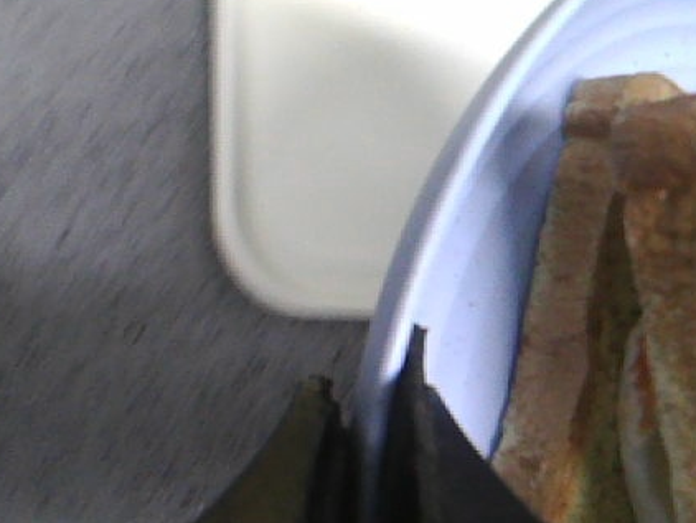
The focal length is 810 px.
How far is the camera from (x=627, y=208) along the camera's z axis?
147 mm

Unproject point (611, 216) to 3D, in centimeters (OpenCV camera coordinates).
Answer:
(5.3, -0.9, 16.0)

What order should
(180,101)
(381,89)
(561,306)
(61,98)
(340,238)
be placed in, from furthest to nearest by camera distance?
(381,89), (340,238), (180,101), (61,98), (561,306)

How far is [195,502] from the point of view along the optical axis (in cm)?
24.8

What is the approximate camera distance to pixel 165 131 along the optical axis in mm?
272

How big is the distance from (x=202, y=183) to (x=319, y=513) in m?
0.197

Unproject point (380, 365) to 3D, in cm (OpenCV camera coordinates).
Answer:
(0.5, 1.5, 11.6)

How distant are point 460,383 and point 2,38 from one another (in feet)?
0.584

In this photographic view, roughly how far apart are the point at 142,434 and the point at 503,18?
0.266 meters

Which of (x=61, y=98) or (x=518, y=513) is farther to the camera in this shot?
(x=61, y=98)

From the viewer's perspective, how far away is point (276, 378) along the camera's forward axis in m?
0.274

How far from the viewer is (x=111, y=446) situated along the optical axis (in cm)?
23.7

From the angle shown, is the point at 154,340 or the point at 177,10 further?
the point at 177,10

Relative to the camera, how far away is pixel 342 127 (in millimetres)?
316

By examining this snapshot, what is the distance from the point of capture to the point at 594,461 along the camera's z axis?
155 millimetres

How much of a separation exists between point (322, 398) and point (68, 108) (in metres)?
0.175

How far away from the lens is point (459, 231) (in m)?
0.154
